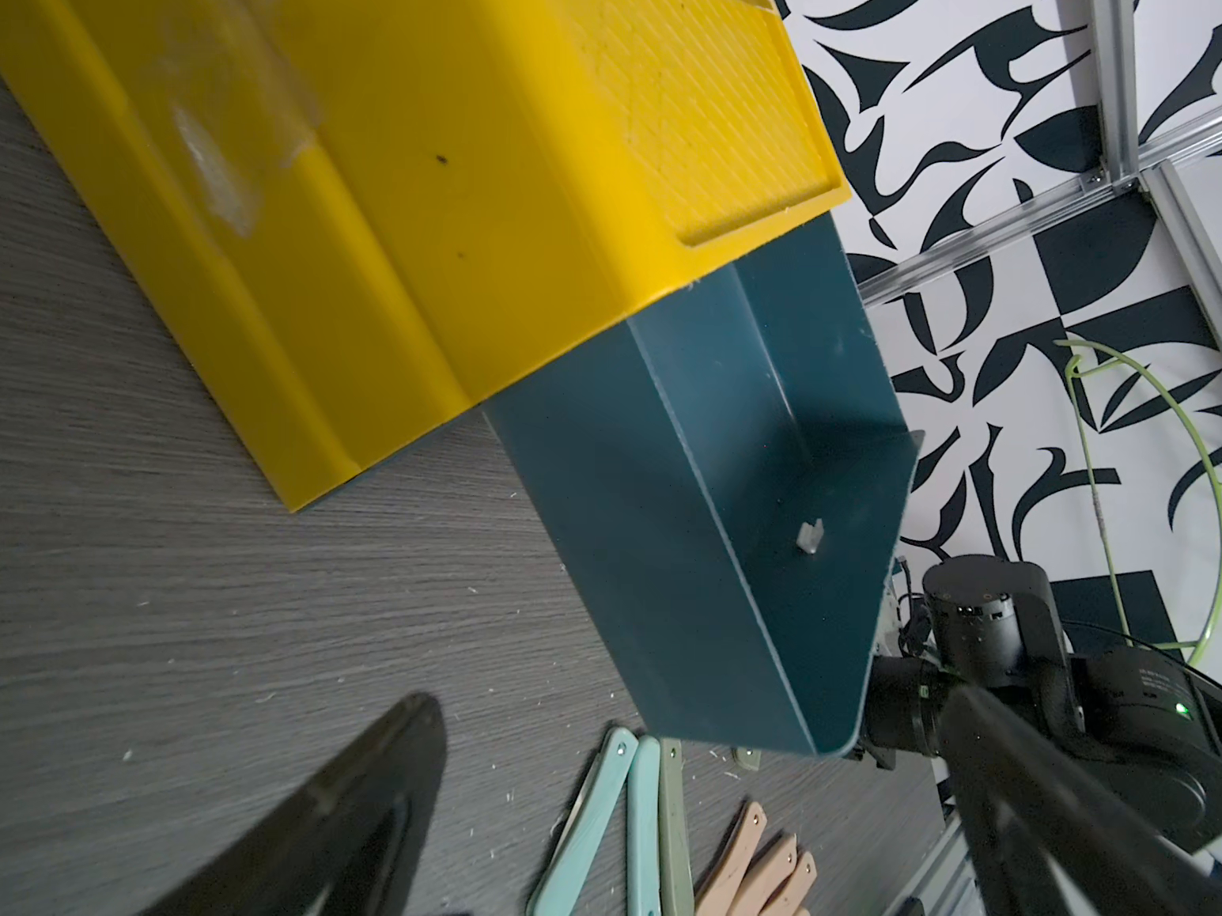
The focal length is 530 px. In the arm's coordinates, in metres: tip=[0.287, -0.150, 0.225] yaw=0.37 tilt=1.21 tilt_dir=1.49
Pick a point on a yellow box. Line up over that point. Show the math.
Yellow box: pixel (399, 172)
Going straight down, the gripper lands at: (286, 742)
Error right in the image ≈ -0.065 m (measured parallel to the ground, though from here the point appears right of the landing spot)
Error up in the image ≈ 0.106 m
Image right, in the arm's axes = (cos(yaw), sin(yaw)) = (cos(0.37), sin(0.37)) = (0.932, 0.362)
Image up, in the arm's axes = (-sin(yaw), cos(yaw)) = (-0.362, 0.932)
Move = error right × image right + error up × image up = -0.065 × (0.932, 0.362) + 0.106 × (-0.362, 0.932) = (-0.099, 0.075) m
New position = tip + move = (0.287, -0.150) + (-0.099, 0.075) = (0.188, -0.075) m
Distance to move = √((-0.099)² + 0.075²) = 0.124 m
Lined up before the move (within 0.02 m)? 0.124 ≥ 0.02, so no
